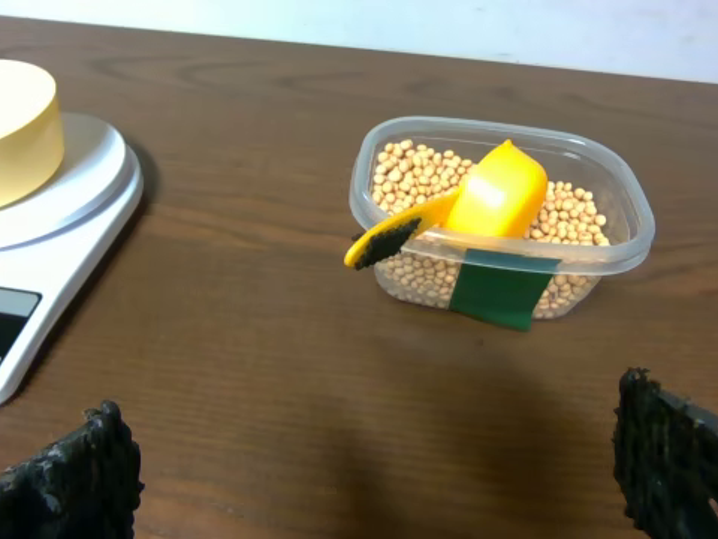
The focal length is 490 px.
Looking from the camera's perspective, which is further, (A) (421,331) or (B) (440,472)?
(A) (421,331)

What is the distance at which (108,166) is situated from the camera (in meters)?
0.315

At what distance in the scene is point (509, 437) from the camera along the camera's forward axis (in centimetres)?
24.1

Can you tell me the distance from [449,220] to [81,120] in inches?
11.13

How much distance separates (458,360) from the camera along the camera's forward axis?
27.1 cm

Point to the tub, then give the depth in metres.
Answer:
(627, 238), 0.252 metres

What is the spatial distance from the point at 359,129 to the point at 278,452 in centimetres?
30.1

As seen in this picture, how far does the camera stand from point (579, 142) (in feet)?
0.974

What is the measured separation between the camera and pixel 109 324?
27.5cm

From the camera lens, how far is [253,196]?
363 millimetres

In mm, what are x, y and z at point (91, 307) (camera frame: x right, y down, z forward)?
(-156, 22, 283)

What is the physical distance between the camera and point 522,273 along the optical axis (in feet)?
0.802

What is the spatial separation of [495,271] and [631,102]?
0.380 m

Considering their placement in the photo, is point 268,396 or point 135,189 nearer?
point 268,396

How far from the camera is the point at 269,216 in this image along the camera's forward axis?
34.9 centimetres

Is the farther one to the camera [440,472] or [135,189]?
[135,189]

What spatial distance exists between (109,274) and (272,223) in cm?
10.9

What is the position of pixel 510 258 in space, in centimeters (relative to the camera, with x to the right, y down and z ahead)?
(7.3, -0.5, 23.2)
